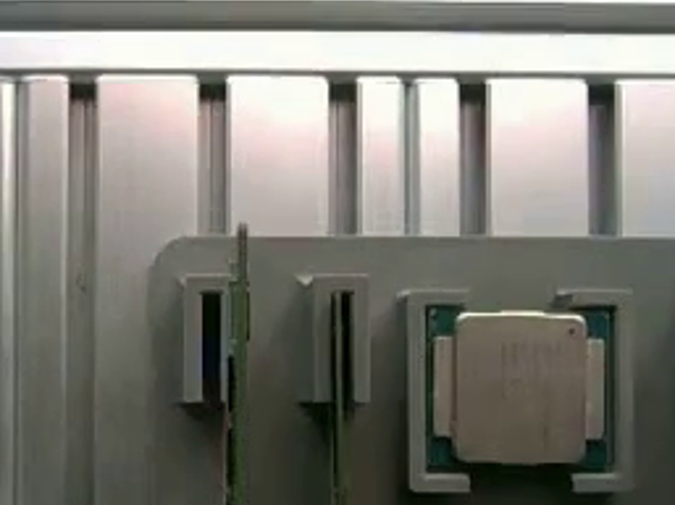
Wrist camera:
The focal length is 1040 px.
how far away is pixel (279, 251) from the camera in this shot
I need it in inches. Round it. It's 12 in away.
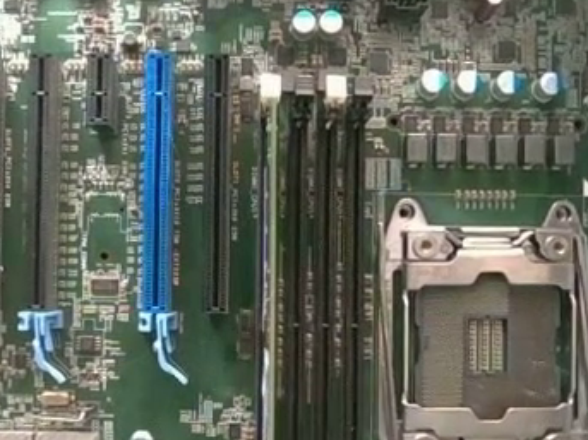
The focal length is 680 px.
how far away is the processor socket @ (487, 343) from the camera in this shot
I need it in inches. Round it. It's 10 in away.
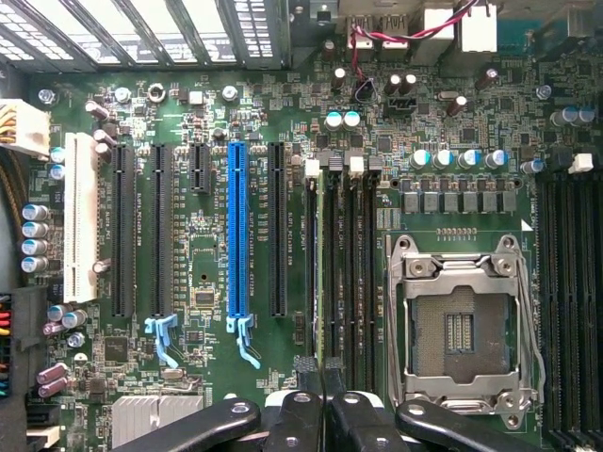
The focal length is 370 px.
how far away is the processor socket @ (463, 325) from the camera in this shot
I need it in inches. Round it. It's 8 in away.
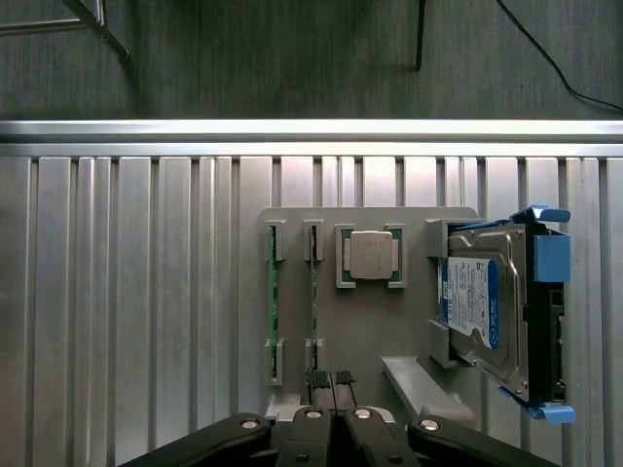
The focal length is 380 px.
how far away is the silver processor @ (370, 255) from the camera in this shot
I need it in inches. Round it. It's 14 in away.
